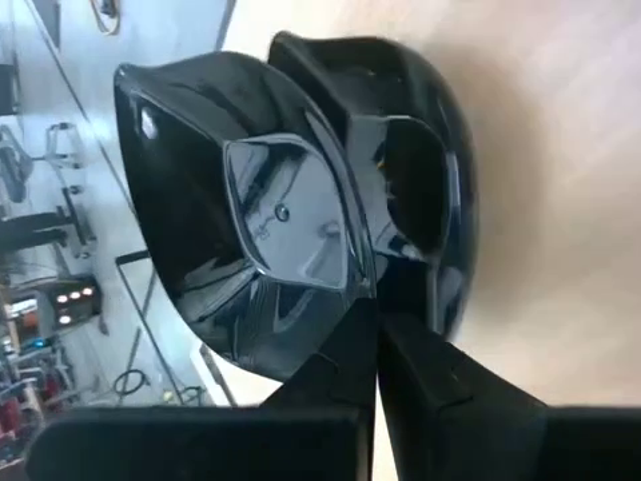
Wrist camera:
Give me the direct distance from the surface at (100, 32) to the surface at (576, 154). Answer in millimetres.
Looks like 3205 mm.
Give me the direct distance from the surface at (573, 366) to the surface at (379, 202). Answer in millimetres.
Looks like 67 mm.
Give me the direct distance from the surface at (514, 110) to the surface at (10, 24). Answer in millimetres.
Looks like 4643 mm.
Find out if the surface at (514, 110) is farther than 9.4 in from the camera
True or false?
false
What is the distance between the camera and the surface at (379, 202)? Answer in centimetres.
It's roughly 10 cm from the lens.
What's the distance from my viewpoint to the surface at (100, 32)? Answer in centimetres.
I'd say 270 cm.
